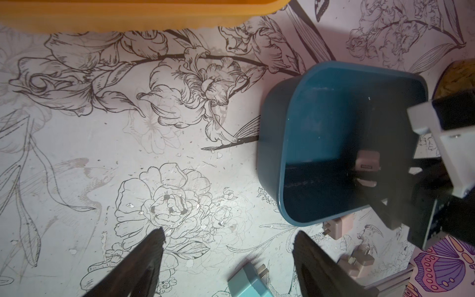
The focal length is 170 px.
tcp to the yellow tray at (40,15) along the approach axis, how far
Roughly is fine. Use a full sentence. Along the gripper's pointing direction, the yellow tray at (40,15) lies ahead of the fingertips by 4 centimeters.
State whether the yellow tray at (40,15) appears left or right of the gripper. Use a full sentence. Compared with the jaws, the yellow tray at (40,15) is off to the left.
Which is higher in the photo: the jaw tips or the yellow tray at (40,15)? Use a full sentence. The yellow tray at (40,15) is higher in the photo.
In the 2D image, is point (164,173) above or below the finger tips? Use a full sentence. Point (164,173) appears above the finger tips in the 2D image.
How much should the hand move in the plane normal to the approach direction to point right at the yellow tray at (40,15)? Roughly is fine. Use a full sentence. The alignment correction needed for the yellow tray at (40,15) in the end effector's frame is 9 centimeters left and 10 centimeters up.
